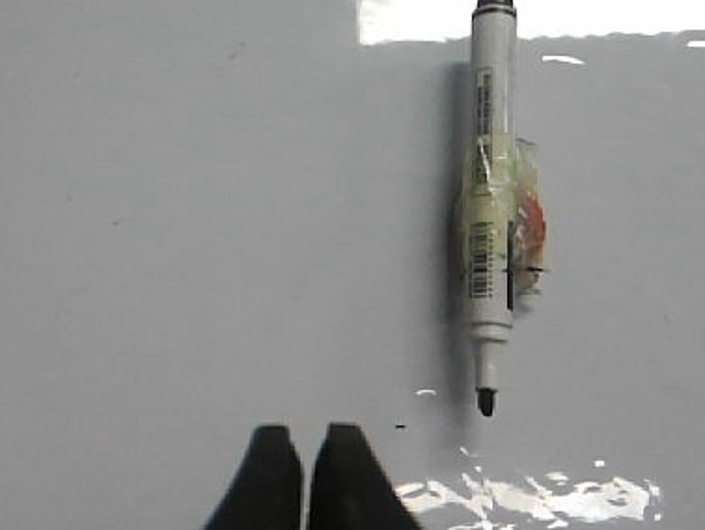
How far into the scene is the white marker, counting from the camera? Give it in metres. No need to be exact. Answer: 0.28
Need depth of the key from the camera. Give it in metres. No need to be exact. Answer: not in this picture
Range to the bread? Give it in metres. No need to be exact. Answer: can't see any bread
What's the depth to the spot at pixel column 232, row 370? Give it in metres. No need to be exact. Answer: 0.28
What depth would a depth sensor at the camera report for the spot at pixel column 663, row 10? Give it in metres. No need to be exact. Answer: 0.34
